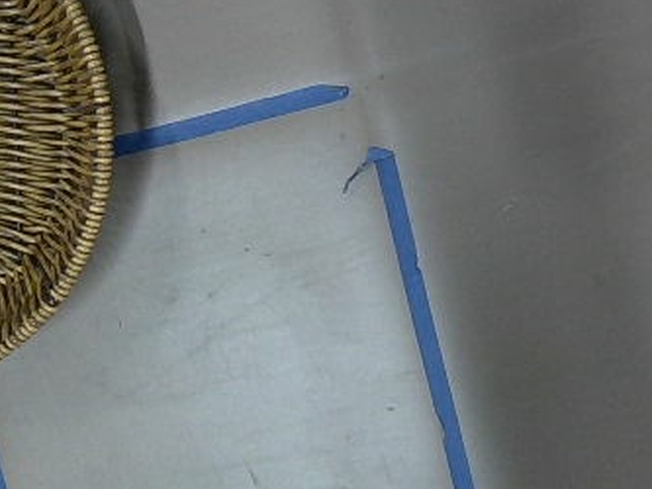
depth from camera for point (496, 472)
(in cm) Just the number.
44.8
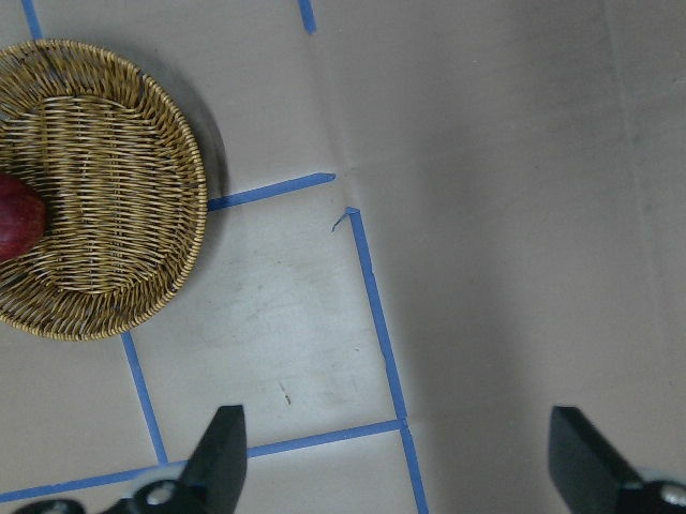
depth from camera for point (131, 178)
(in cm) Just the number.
43.4
